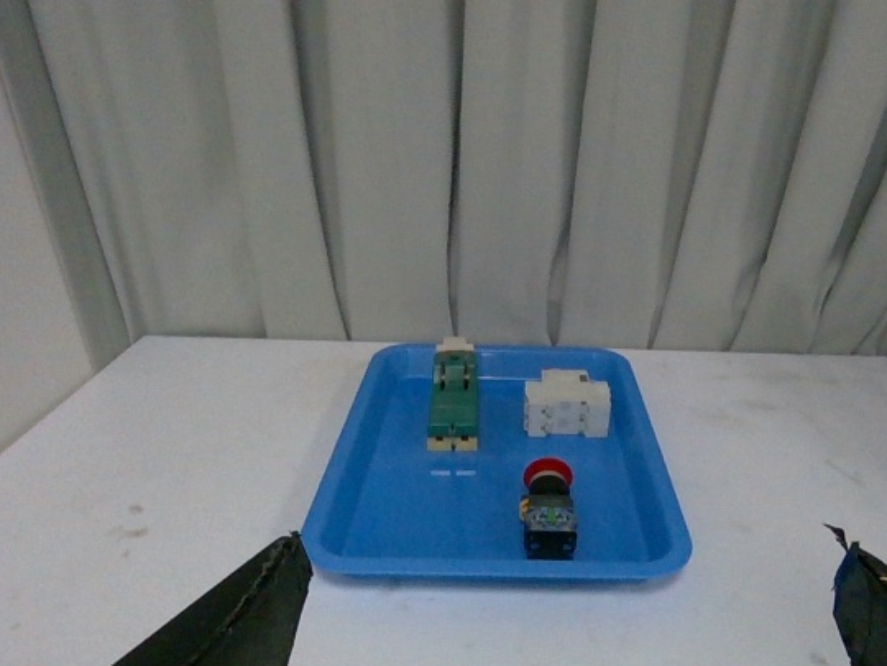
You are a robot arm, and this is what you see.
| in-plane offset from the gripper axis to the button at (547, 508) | 0.022 metres to the right, then 0.217 metres down |
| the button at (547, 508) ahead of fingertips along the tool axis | 0.276 metres |
